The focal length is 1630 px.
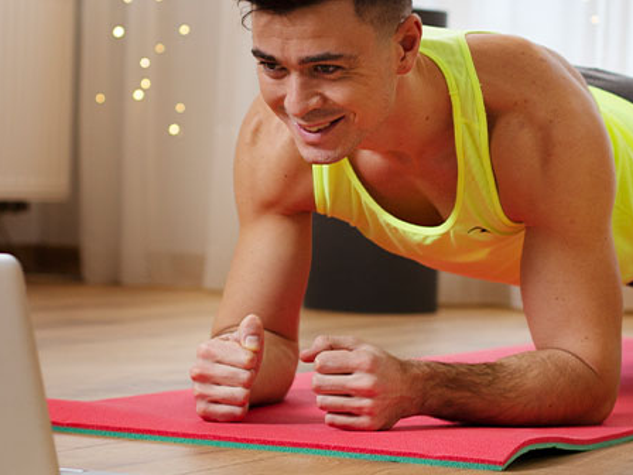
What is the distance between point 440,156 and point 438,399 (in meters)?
0.28

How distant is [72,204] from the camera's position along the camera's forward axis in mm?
4538

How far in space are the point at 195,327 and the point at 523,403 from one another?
148cm

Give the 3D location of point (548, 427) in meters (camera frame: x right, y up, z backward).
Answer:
(0.26, -0.21, -1.83)

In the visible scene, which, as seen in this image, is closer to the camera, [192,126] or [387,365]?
[387,365]

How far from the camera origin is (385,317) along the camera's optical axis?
11.5 ft

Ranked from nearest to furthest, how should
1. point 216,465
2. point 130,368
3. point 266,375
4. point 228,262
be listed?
point 216,465 → point 266,375 → point 130,368 → point 228,262

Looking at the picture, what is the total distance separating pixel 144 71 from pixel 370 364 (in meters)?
2.64

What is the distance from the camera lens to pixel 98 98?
4.30 meters

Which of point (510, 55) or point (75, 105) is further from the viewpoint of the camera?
point (75, 105)

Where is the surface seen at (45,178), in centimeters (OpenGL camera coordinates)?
(-72, 16, -433)

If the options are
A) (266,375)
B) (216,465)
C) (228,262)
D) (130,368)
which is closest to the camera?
(216,465)

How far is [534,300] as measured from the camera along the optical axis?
1.85 metres

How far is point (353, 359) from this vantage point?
1.69 metres

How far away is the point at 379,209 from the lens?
189 cm

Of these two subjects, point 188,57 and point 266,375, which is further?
point 188,57

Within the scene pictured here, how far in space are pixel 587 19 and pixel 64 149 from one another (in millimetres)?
1485

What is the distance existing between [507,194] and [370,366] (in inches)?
11.3

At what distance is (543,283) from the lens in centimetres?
184

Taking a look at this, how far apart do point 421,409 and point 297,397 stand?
1.13 feet

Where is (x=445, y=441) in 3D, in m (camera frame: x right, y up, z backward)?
(0.13, -0.21, -1.70)

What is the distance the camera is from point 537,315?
185cm

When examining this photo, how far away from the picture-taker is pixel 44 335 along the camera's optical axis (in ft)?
9.62
